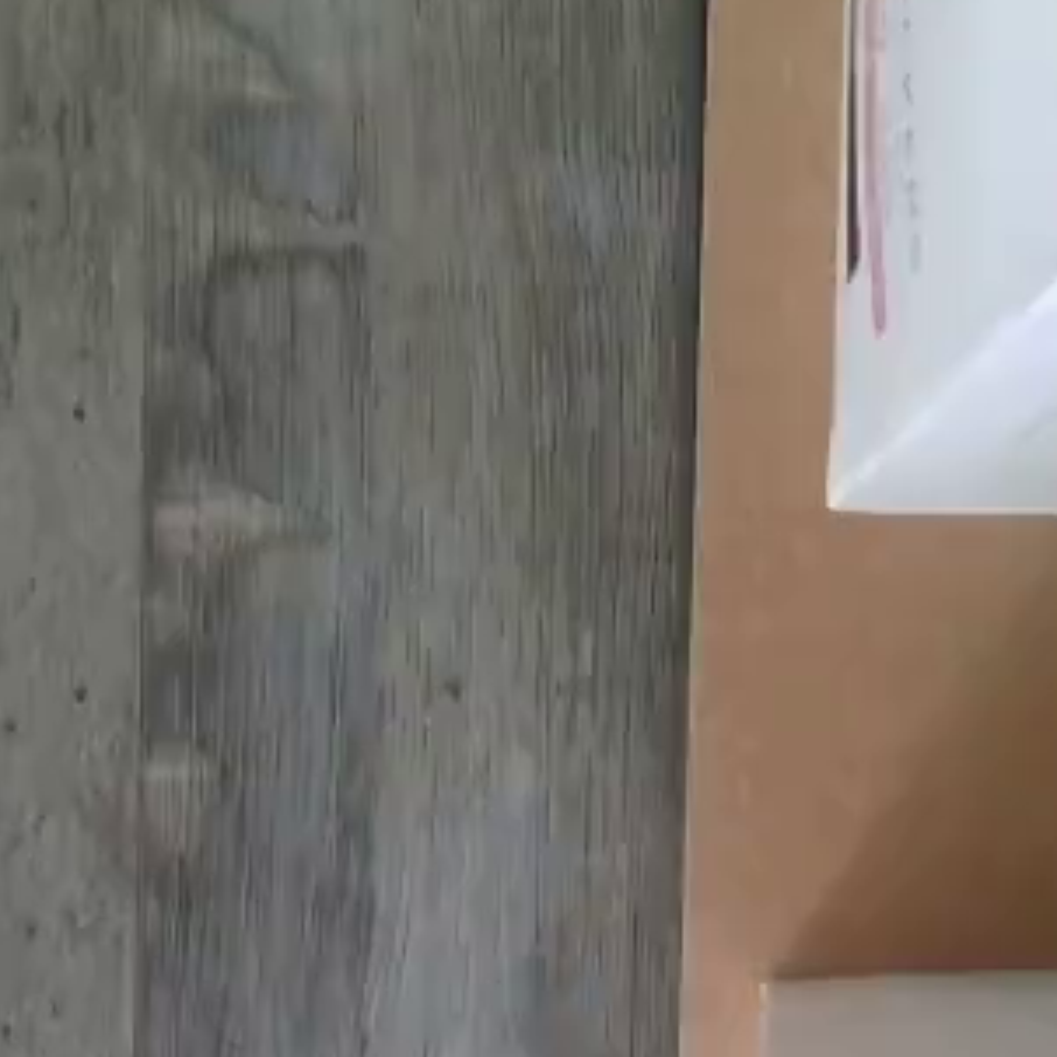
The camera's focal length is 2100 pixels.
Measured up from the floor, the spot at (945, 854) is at 7.3cm.
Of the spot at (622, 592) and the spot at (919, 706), the spot at (919, 706) is higher.
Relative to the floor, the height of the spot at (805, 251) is 7.2cm.
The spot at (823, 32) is 7.2cm above the floor.
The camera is 37.6cm above the floor.
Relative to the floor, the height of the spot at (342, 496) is 0.0cm.
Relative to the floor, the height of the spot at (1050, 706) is 7.4cm.
